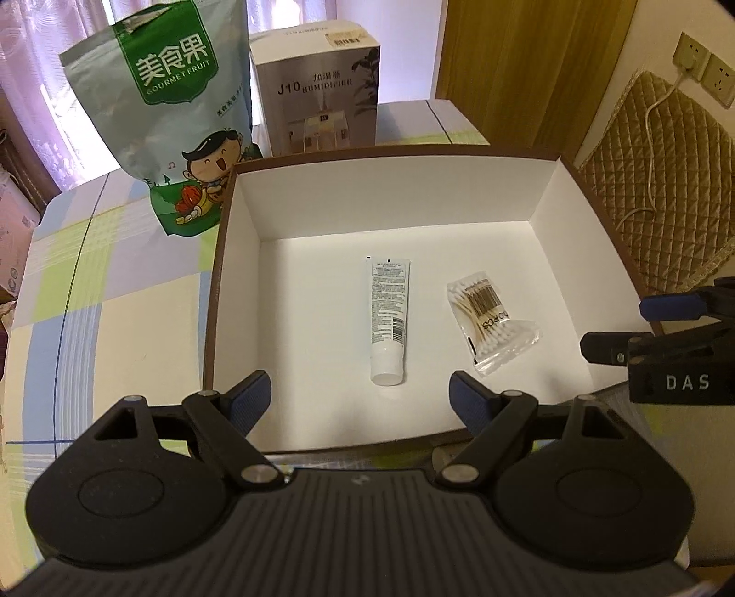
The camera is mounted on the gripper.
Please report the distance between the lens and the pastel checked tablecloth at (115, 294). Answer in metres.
Around 0.340m.
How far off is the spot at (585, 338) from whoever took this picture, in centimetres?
The camera is 16.5cm from the spot at (585, 338).
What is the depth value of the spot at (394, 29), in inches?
The camera is 23.1in from the spot at (394, 29).
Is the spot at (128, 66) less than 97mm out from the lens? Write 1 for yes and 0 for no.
0
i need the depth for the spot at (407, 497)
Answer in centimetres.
Its depth is about 5.4cm.
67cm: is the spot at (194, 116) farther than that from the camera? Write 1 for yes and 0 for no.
0
